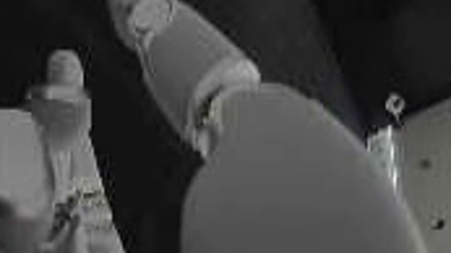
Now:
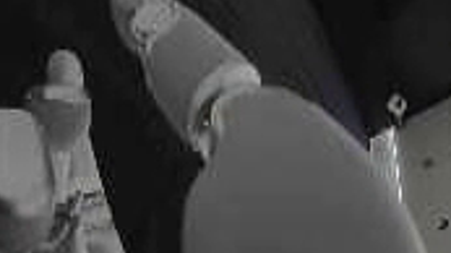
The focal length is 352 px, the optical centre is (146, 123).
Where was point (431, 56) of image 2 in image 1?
[430, 56]
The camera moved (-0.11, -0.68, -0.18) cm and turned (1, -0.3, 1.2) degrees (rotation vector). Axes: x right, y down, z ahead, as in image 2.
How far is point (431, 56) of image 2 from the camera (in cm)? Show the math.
Match in image 1: (430, 56)
Lens distortion: too large to triangulate
Depth ≈ 243.0 cm
